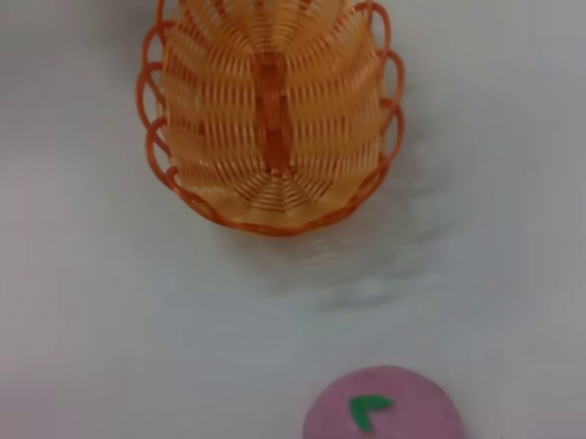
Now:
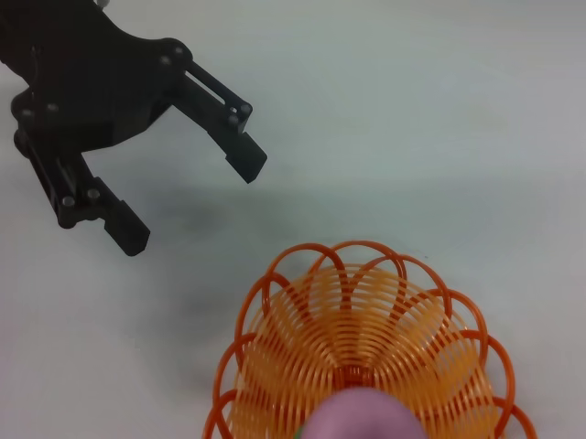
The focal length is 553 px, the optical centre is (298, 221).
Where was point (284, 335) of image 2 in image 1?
[203, 29]
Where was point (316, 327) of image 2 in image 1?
[233, 23]
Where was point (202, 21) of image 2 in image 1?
out of view
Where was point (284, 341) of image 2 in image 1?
[204, 34]
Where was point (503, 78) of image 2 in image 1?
out of view
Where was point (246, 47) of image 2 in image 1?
out of view
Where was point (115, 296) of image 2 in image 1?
[53, 20]
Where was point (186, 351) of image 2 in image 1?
[123, 58]
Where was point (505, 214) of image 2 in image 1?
out of view
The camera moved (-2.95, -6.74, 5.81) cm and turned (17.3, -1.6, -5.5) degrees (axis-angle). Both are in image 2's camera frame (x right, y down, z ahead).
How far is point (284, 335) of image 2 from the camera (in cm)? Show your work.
Match in image 1: (203, 29)
Lens distortion: small
Corrected for the turn = (203, 29) rotated by (-17.3, 1.6, 5.5) degrees = (234, 196)
Shift in y = 196 - 335 = -139 px
Pixels from centre = 196 - 221 = -25 px
Depth = (focal length × move down - pixels from centre × move ahead) / shift = (553 × (-6.74) - (-25) × 5.81) / (-139) = (-3727.22 - (-145.25)) / (-139) = -3581.97 / (-139) = 25.8 cm
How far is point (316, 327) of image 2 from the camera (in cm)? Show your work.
Match in image 1: (233, 23)
Lens distortion: small
Corrected for the turn = (233, 23) rotated by (-17.3, 1.6, 5.5) degrees = (262, 194)
Shift in y = 194 - 327 = -133 px
Pixels from centre = 194 - 221 = -27 px
Depth = (focal length × move down - pixels from centre × move ahead) / shift = (553 × (-6.74) - (-27) × 5.81) / (-133) = (-3727.22 - (-156.87)) / (-133) = -3570.35 / (-133) = 26.8 cm
